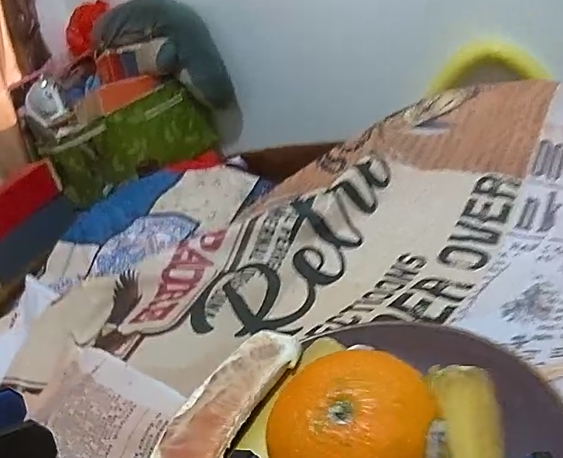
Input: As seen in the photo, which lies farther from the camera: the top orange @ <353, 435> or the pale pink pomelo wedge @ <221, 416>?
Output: pale pink pomelo wedge
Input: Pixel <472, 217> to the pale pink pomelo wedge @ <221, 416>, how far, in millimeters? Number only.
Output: 288
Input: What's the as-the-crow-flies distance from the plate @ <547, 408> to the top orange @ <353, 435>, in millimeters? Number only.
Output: 99
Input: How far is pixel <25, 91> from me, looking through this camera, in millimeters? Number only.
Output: 1711
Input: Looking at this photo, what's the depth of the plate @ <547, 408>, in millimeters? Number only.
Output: 170
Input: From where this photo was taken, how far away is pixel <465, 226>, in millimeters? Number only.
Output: 388
